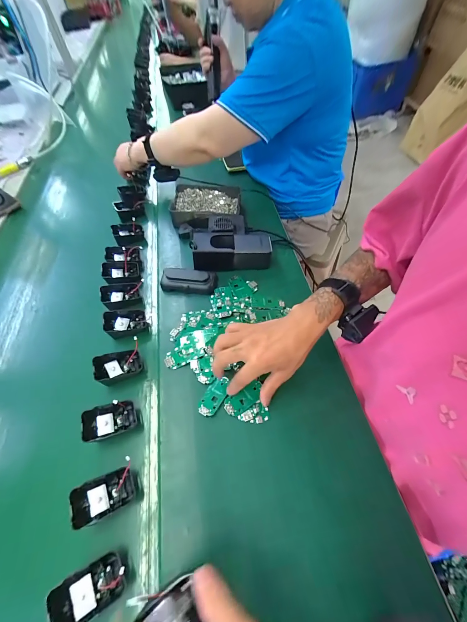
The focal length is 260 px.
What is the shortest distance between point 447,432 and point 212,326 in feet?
1.062

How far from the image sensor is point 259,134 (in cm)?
58.5

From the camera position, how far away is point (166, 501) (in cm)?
33.2

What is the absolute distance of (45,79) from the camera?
1338 mm

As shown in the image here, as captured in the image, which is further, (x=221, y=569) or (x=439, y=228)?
(x=221, y=569)

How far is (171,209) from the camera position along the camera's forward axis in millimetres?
609

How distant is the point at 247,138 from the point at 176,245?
292mm

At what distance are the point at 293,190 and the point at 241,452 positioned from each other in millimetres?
643

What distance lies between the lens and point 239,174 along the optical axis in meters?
0.786

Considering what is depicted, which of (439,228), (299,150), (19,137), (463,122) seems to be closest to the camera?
(439,228)

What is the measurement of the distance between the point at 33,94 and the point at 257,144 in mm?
894

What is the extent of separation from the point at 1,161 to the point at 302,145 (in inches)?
39.69

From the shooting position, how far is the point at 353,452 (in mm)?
372

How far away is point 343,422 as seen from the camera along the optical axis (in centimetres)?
39.3

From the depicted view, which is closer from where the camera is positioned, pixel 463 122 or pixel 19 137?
pixel 19 137

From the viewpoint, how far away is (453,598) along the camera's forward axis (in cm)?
50.0

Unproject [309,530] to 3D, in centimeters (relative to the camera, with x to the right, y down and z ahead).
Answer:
(9.4, 27.2, 32.6)

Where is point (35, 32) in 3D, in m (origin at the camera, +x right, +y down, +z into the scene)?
(-0.818, -1.150, 1.085)

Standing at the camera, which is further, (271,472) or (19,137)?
(19,137)

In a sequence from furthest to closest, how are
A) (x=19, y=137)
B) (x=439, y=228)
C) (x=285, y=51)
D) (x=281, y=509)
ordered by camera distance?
1. (x=19, y=137)
2. (x=285, y=51)
3. (x=281, y=509)
4. (x=439, y=228)

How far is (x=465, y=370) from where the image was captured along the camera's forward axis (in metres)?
0.216

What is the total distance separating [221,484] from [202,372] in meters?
0.153

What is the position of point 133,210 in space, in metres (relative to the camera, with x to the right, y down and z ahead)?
(-0.247, -0.249, 0.651)
